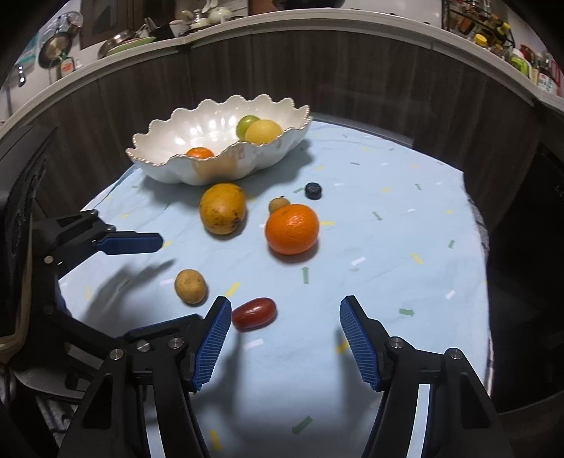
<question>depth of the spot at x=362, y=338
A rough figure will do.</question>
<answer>81 millimeters</answer>
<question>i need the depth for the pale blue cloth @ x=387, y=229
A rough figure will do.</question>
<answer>210 millimeters</answer>
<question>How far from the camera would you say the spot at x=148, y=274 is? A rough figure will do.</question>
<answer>176 millimeters</answer>
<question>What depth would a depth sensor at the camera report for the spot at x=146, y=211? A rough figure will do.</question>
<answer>237 millimeters</answer>
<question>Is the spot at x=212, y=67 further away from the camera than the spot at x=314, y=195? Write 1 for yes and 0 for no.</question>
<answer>1</answer>
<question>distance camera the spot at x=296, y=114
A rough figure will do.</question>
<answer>315 millimeters</answer>
